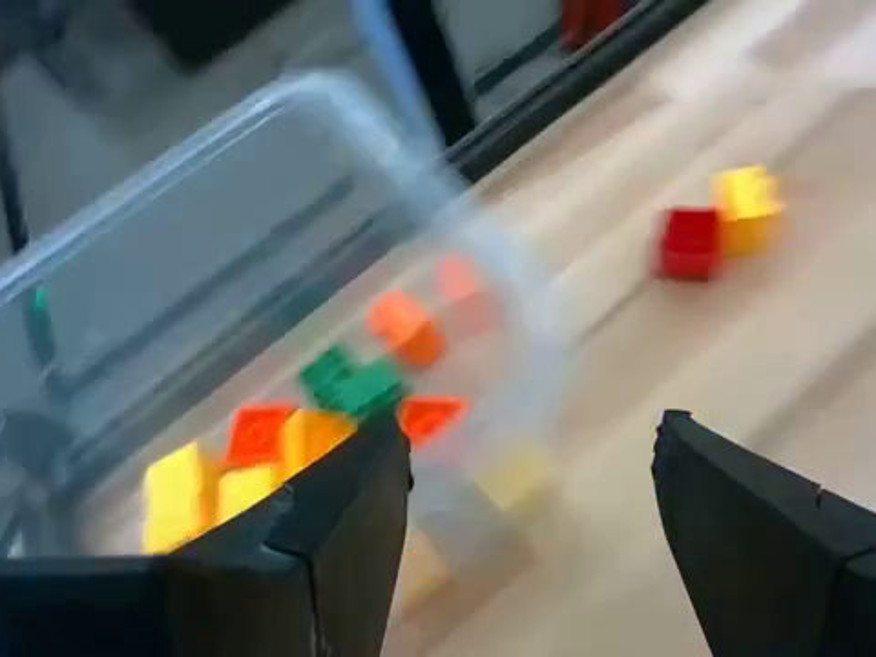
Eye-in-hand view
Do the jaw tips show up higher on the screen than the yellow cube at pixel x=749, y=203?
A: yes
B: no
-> B: no
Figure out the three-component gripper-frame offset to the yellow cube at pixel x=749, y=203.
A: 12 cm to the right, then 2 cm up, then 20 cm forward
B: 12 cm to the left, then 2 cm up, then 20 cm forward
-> A: 12 cm to the right, then 2 cm up, then 20 cm forward
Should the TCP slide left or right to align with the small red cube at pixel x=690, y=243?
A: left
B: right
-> B: right
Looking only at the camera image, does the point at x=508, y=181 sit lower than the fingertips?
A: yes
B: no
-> B: no
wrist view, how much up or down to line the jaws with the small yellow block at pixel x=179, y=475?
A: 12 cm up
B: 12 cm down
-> B: 12 cm down
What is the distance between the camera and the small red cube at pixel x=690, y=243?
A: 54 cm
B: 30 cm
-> B: 30 cm
